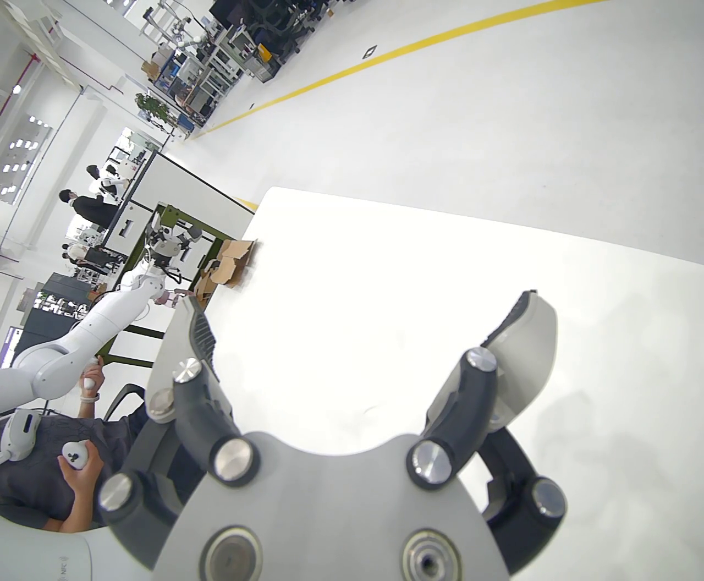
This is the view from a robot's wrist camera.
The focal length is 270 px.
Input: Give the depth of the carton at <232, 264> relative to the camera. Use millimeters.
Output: 682 millimeters
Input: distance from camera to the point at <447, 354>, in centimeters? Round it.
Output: 31 centimeters
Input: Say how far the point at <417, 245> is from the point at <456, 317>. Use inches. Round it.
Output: 5 inches
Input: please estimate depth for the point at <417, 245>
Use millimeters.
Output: 392 millimeters
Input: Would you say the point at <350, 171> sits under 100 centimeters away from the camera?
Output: No
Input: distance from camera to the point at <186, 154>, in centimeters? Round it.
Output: 421 centimeters
